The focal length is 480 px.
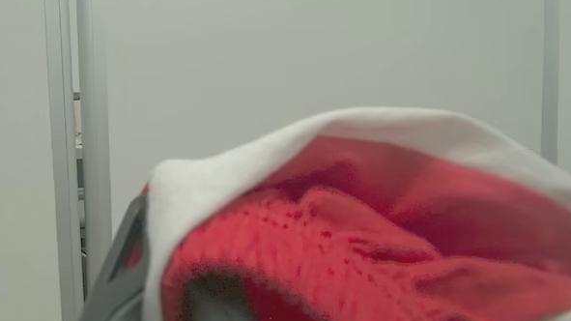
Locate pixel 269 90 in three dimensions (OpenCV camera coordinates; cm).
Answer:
(-2.6, -10.4, 71.9)

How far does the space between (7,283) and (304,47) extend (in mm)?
538

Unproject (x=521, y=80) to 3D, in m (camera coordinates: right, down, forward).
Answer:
(0.433, -0.150, 1.025)

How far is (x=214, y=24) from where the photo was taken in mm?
659

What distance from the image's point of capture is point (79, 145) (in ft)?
1.875

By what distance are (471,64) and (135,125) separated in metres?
0.633

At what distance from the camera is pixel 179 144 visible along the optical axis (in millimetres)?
646

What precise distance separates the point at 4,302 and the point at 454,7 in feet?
2.828

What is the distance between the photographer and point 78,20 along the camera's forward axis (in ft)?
1.822

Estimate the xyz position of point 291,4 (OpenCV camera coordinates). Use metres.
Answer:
(0.006, -0.231, 0.727)

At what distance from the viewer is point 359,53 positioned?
0.805m

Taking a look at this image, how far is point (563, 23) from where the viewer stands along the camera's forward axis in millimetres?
1084

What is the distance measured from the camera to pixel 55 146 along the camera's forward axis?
55.2 centimetres

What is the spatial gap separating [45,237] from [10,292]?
8.1 centimetres

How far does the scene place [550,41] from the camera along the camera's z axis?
3.489 feet

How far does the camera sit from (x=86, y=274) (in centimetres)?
58.2

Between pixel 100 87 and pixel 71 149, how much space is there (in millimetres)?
90

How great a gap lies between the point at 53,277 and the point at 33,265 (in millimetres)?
32
